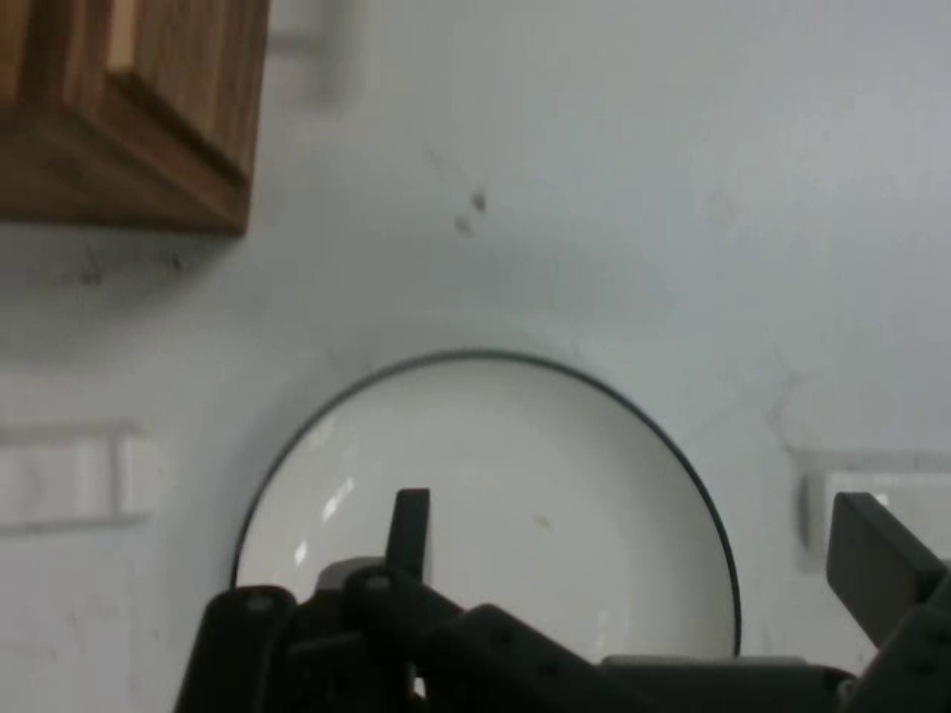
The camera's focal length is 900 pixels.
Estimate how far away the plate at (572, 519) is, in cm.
33.6
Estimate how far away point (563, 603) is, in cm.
34.7
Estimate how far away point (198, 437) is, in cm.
36.7
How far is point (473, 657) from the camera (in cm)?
10.4
